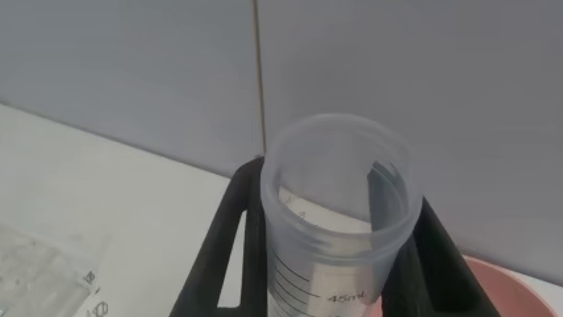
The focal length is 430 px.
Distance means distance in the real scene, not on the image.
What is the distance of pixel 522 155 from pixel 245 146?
0.255 metres

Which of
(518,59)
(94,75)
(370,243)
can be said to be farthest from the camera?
(94,75)

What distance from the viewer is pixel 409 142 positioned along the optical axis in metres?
0.356

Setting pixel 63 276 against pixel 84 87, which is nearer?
pixel 63 276

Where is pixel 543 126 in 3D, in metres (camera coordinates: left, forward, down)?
(-0.183, 0.297, -0.022)

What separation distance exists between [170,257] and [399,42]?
29.1cm

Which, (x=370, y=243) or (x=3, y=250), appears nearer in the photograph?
(x=370, y=243)

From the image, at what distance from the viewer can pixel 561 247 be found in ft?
1.194

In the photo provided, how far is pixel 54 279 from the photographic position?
384mm

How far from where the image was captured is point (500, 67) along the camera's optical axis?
0.282m

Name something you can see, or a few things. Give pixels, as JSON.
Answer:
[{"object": "empty clear tube", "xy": [330, 255]}]

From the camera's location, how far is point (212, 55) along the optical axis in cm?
38.1

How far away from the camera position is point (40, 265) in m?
0.391

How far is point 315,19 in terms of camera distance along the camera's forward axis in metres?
0.316

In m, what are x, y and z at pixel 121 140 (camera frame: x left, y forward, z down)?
(0.200, 0.539, -0.022)

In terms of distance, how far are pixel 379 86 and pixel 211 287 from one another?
0.911 ft

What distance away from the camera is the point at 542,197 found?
338 mm

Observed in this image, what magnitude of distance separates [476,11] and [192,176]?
345 mm
